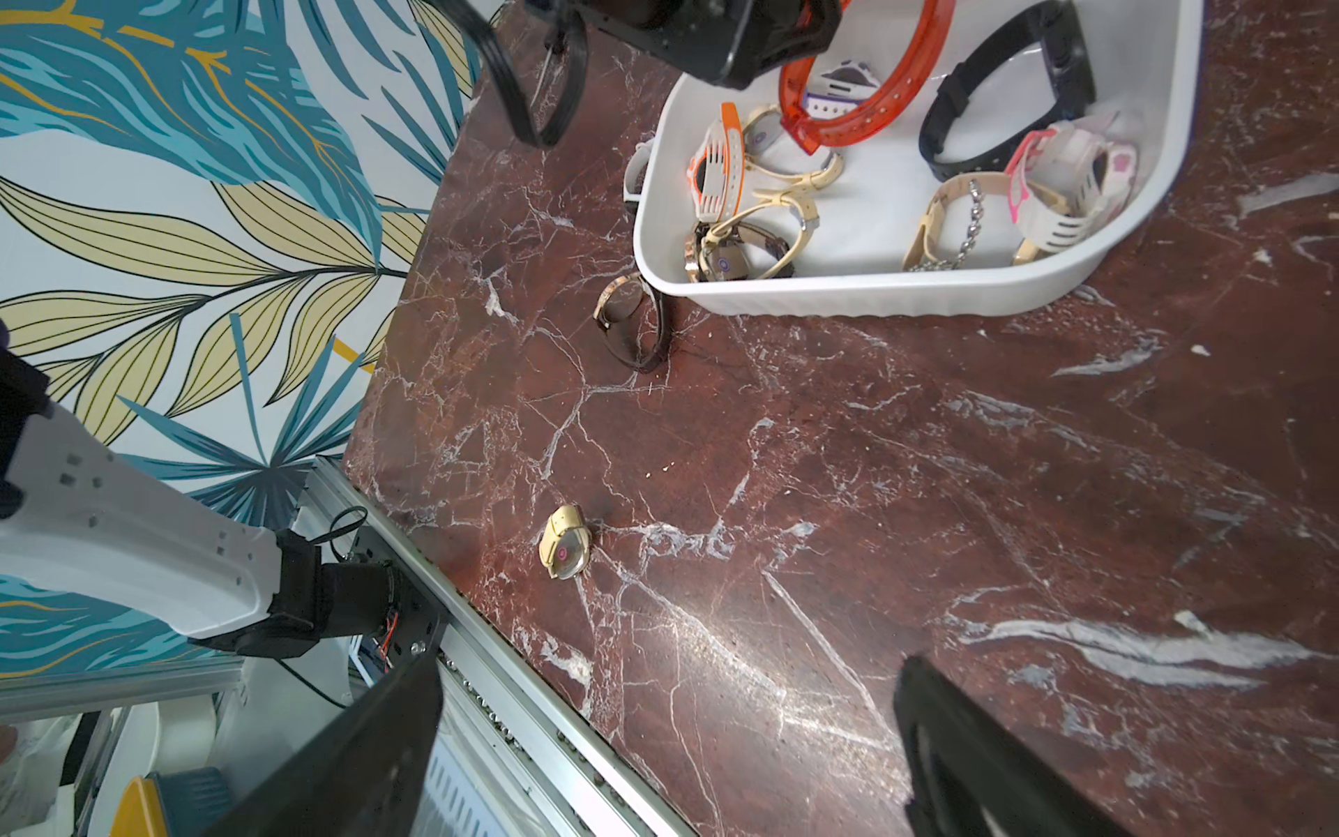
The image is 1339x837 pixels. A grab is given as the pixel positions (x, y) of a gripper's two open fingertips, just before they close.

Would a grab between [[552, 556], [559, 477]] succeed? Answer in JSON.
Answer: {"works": false, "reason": "finger_hits_object"}

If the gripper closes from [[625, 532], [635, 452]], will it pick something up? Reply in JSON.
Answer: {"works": false, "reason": "misses"}

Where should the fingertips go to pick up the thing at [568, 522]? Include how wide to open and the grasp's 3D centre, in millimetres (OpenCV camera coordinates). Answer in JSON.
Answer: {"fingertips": [[573, 576], [583, 493]], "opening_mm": 55, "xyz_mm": [-57, 83, 342]}

